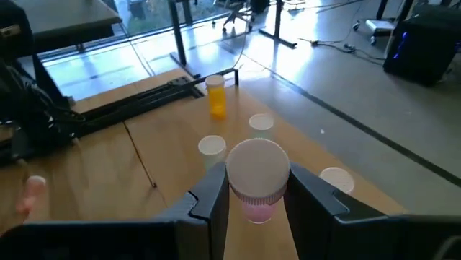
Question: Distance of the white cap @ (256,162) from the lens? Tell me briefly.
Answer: The depth of the white cap @ (256,162) is 94 millimetres.

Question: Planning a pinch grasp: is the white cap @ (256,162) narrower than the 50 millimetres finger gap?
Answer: Yes

